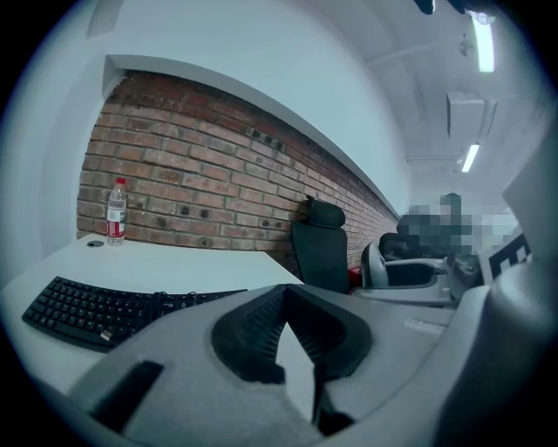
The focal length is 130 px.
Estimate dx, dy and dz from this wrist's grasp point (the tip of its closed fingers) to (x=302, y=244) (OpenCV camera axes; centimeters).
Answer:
(8.8, 4.8, 48.4)

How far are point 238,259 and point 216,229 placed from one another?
162 millimetres

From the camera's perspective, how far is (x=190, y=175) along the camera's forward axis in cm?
43.6

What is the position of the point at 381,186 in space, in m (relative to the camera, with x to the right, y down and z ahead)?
(1.026, -0.376, 1.151)

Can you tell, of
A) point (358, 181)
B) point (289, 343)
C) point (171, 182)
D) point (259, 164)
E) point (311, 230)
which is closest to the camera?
point (289, 343)

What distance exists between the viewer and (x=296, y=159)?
69.1 centimetres

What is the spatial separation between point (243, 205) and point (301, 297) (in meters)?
0.541

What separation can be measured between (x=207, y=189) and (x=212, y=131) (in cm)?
24.8

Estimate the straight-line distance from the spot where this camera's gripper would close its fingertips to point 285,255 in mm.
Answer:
665

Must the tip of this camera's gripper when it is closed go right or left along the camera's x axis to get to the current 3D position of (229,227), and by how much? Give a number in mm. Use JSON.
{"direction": "left", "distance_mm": 238}

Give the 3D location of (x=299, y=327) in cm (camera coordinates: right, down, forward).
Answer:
(1.4, 8.2, 8.7)

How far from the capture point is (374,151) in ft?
3.194

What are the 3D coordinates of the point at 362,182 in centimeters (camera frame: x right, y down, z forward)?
(79.0, -40.2, 115.5)

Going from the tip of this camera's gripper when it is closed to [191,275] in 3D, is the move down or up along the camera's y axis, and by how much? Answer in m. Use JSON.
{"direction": "down", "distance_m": 0.092}

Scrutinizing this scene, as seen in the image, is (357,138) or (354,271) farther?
(354,271)

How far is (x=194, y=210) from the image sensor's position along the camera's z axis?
1.534 feet

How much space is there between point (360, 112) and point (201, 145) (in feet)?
3.841

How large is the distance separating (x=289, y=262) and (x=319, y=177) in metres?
0.573

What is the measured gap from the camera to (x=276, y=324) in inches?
3.54

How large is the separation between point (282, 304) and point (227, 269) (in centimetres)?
36.7

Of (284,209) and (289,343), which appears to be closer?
(289,343)

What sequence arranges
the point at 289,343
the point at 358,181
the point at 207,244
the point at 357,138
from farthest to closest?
the point at 358,181 → the point at 357,138 → the point at 207,244 → the point at 289,343

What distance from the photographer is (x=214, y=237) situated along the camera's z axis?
527 millimetres

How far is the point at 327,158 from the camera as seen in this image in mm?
830

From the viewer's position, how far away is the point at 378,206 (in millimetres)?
1531

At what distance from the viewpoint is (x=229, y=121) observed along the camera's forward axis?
46.9cm

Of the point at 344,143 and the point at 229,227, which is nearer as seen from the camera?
the point at 229,227
